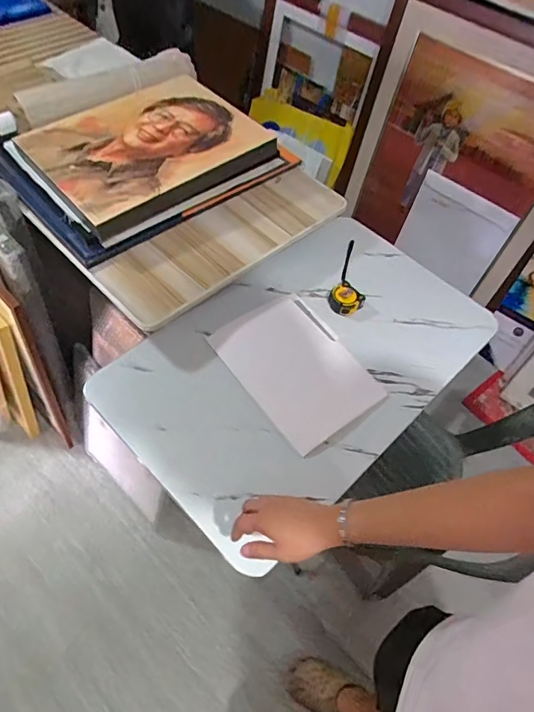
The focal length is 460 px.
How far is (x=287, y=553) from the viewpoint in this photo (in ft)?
1.760

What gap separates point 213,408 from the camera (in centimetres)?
85.9

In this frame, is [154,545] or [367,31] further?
[367,31]

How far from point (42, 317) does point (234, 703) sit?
111.1 cm

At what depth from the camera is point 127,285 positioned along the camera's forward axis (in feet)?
2.997

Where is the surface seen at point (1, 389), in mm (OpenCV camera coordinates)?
(-802, 103, 1401)

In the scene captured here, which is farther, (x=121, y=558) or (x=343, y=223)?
(x=121, y=558)

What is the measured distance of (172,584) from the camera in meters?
1.275

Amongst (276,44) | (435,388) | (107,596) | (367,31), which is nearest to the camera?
(435,388)

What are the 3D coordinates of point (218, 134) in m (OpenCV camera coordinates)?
(-0.108, -0.495, 1.047)

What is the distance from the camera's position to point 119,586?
127.5 centimetres

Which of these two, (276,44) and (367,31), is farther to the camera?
(276,44)

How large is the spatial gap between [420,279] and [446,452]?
17.43 inches

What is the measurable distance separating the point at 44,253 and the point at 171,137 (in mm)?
427

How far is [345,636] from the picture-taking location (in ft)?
3.980

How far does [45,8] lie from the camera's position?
1.714m

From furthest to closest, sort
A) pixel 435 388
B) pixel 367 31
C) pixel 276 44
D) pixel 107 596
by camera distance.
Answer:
pixel 276 44
pixel 367 31
pixel 107 596
pixel 435 388

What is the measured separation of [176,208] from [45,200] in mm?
277

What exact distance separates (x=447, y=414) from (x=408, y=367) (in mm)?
834

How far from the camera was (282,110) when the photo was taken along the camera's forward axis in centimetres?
201.4

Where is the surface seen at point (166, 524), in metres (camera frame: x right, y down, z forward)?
(-0.295, 0.500, 1.341)

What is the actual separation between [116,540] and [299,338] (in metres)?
0.877

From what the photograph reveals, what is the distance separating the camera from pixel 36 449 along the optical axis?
1489 mm
